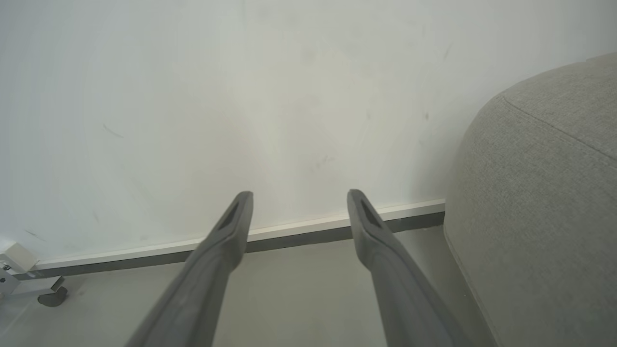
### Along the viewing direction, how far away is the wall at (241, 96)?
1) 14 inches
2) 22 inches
1)

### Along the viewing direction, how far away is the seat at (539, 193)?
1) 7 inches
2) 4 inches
1)

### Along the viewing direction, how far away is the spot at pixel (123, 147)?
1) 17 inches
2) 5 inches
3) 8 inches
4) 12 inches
1)

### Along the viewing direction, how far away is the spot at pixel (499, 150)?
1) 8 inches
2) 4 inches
1)

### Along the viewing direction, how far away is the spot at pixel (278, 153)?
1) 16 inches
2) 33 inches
1)

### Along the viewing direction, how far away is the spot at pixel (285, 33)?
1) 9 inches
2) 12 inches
2)

